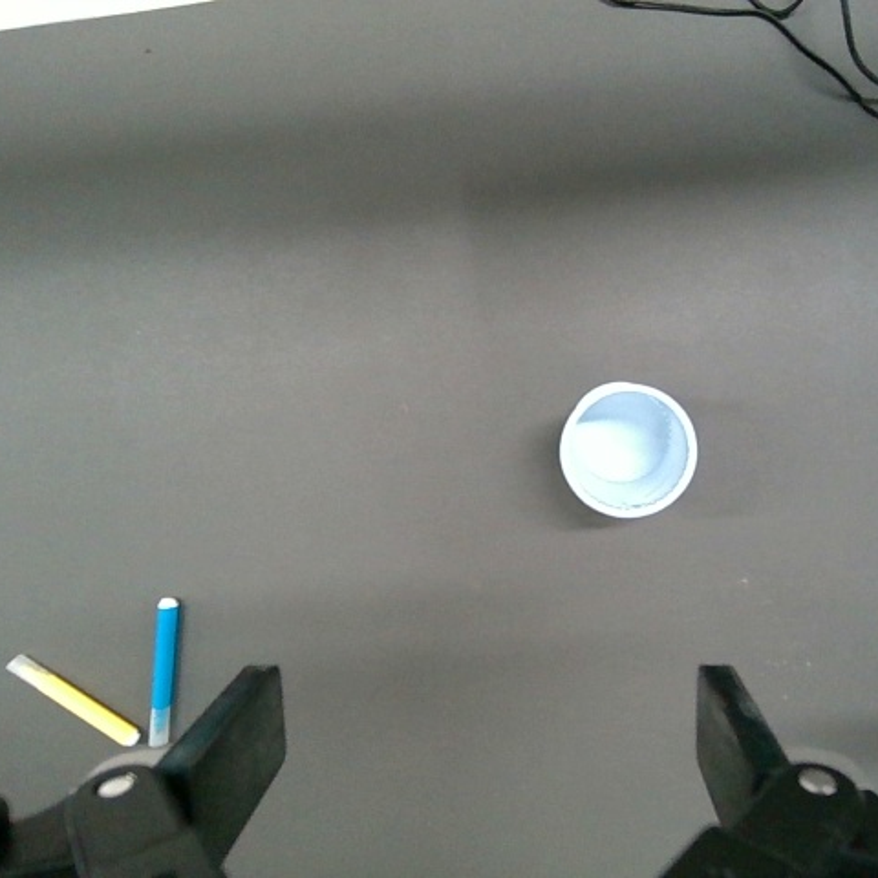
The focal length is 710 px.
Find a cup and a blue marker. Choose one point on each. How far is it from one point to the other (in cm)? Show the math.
Cup: at (630, 439), depth ≈ 56.9 cm
Blue marker: at (171, 608), depth ≈ 61.1 cm
Gap in the image plane ≈ 41.8 cm
Depth gap = 61.1 − 56.9 = 4.2 cm
Distance = √(gap in the image plane² + depth gap²) = √(41.8² + 4.2²) = 42.0 cm
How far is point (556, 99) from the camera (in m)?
0.56
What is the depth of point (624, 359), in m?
0.57
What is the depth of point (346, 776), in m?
0.61
